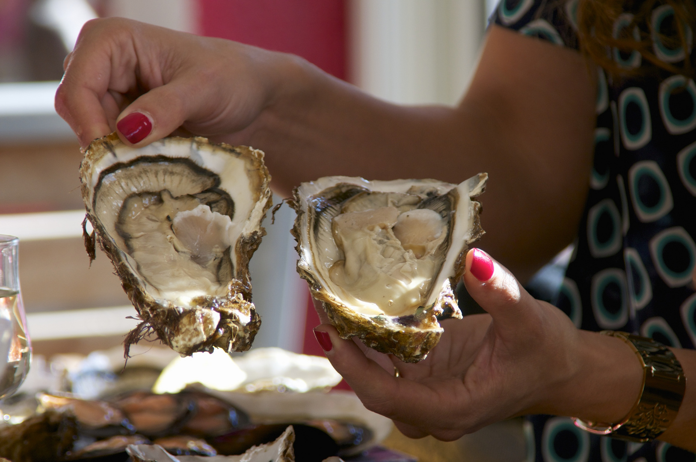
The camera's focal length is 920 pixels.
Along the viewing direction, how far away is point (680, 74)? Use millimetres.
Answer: 524 millimetres
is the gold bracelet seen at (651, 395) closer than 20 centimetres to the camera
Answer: no
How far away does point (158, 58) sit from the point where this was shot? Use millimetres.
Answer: 454 millimetres
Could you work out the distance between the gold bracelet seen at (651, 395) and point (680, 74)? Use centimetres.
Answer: 19.9 centimetres
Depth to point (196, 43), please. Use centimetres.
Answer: 46.1 centimetres
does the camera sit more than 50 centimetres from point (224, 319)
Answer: no
